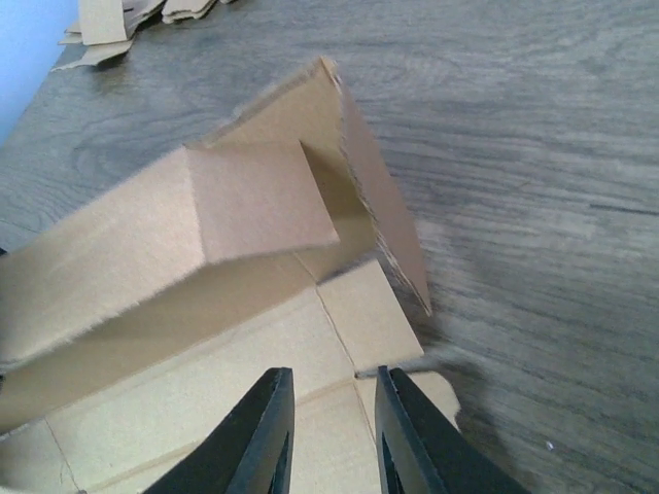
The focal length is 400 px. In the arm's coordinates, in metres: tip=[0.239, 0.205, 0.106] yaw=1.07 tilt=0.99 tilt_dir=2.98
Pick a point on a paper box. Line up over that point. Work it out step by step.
Paper box: at (241, 218)
Where the gripper would land: (436, 417)
Error right in the image ≈ -0.025 m
Error up in the image ≈ 0.048 m
Image right, in the arm's axes = (cos(yaw), sin(yaw)) = (cos(1.07), sin(1.07)) = (0.480, 0.877)
Image up, in the arm's axes = (-sin(yaw), cos(yaw)) = (-0.877, 0.480)
Move = error right × image right + error up × image up = -0.025 × (0.480, 0.877) + 0.048 × (-0.877, 0.480) = (-0.054, 0.001) m
Target = tip + move = (0.239, 0.205) + (-0.054, 0.001) = (0.185, 0.206) m
Length of the move = √((-0.054)² + 0.001²) = 0.054 m
Lined up before the move (within 0.02 m)? 0.054 ≥ 0.02, so no
